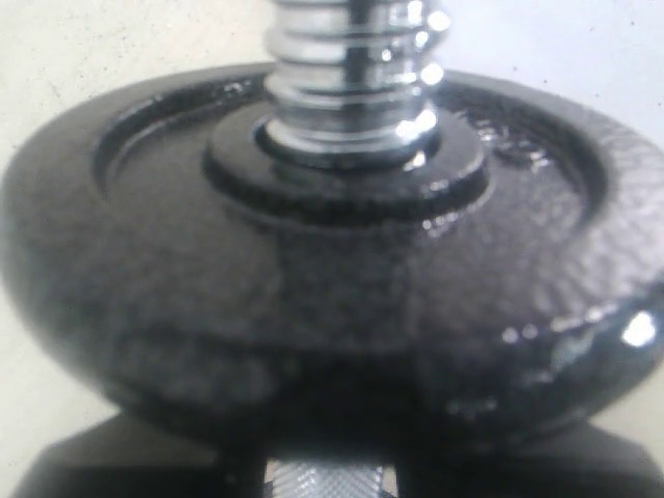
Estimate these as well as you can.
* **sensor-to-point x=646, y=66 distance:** 23.1cm
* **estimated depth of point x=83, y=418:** 21.3cm
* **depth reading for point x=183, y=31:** 22.1cm
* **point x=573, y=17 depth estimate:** 23.0cm
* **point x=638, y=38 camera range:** 23.1cm
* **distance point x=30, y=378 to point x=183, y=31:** 15.8cm
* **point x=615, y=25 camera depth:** 23.1cm
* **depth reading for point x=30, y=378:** 21.2cm
